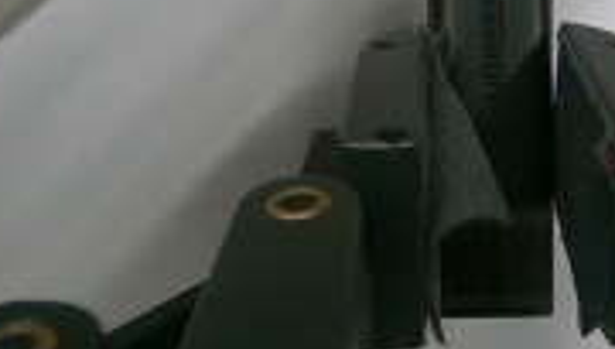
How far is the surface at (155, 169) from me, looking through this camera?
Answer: 13 centimetres
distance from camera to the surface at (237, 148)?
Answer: 13 centimetres
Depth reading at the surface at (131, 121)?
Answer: 14 centimetres
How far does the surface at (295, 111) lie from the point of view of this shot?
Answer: 13 centimetres
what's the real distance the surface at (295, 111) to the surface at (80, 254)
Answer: 4 centimetres
